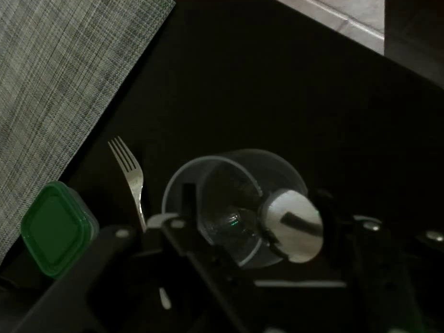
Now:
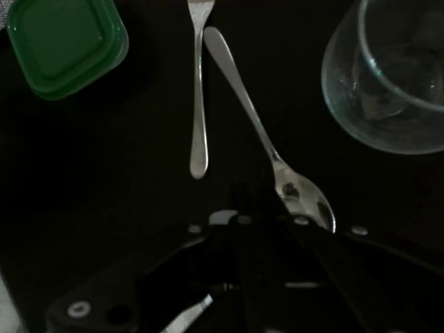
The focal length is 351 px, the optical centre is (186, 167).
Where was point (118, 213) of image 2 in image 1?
out of view
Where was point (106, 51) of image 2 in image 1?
[82, 238]
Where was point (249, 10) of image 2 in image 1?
[165, 178]
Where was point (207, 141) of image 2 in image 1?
hidden
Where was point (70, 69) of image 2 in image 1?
[64, 255]
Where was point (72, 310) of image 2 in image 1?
on the gripper
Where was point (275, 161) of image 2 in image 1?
hidden
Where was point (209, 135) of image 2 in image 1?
hidden
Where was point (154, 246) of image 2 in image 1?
on the gripper
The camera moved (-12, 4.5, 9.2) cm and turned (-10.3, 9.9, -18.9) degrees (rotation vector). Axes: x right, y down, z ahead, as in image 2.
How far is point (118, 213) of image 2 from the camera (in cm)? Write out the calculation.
Match in image 1: out of view, so can't triangulate
Depth by eye ≈ 28.7 cm
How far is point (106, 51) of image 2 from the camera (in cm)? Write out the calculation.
Match in image 1: (82, 238)
Lens distortion: small
Without the rotation = (82, 238) rotated by (10.3, -9.9, 18.9) degrees = (6, 128)
Parallax in x = 6 - 106 = -100 px
Pixels from centre = 6 - 186 = -180 px
Depth = (focal length · move right - pixels from centre · move ahead) / parallax = (351 · (-12) - (-180) · 9.2) / (-100) = (-4212 - (-1656)) / (-100) = -2556 / (-100) = 25.6 cm
